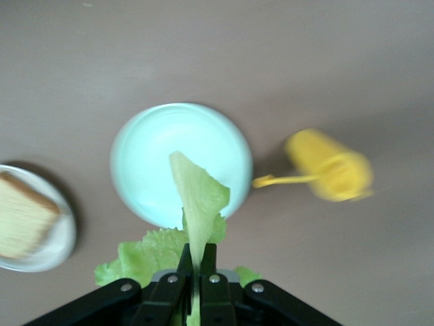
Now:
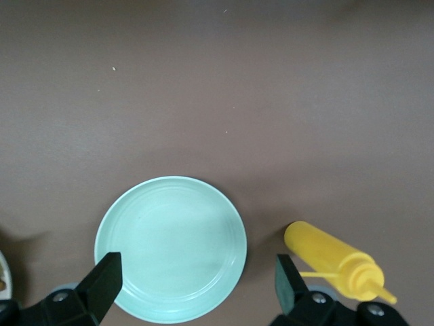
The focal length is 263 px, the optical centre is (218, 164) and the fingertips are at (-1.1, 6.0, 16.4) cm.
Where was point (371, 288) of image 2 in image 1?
[353, 185]
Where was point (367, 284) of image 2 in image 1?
[347, 183]
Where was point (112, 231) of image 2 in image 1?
[130, 161]
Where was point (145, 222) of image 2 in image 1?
[156, 149]
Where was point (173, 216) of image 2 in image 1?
[179, 141]
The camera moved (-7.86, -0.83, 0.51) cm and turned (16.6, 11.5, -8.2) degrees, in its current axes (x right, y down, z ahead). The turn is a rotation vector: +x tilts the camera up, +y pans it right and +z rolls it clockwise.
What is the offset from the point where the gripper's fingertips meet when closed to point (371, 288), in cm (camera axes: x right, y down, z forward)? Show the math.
Same point in image 1: (353, 185)
Lens distortion: small
Corrected for the turn = (353, 185) rotated by (-16.6, -11.5, 8.2) degrees = (289, 277)
Shift in x = 289 - 371 = -82 px
Pixels from centre = 289 - 218 = 71 px
Depth = (focal length * move right - pixels from centre * move ahead) / shift = (263 * (-7.86) - 71 * 0.51) / (-82) = (-2067.18 - 36.21) / (-82) = -2103.39 / (-82) = 25.7 cm
Right of the camera ≈ 15.2 cm
Down from the camera ≈ 12.3 cm
Offset = (right, down, depth) - fingertips = (15.2, 12.3, 25.7) - (-1.1, 6.0, 16.4) = (16.3, 6.3, 9.3) cm
Between the fingers? no
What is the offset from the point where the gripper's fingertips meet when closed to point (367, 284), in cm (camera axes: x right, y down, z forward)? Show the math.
Same point in image 1: (347, 183)
Lens distortion: small
Corrected for the turn = (347, 183) rotated by (-16.6, -11.5, 8.2) degrees = (284, 274)
Shift in x = 284 - 367 = -83 px
Pixels from centre = 284 - 218 = 66 px
Depth = (focal length * move right - pixels from centre * move ahead) / shift = (263 * (-7.86) - 66 * 0.51) / (-83) = (-2067.18 - 33.66) / (-83) = -2100.84 / (-83) = 25.3 cm
Right of the camera ≈ 14.5 cm
Down from the camera ≈ 11.7 cm
Offset = (right, down, depth) - fingertips = (14.5, 11.7, 25.3) - (-1.1, 6.0, 16.4) = (15.6, 5.7, 8.9) cm
Between the fingers? no
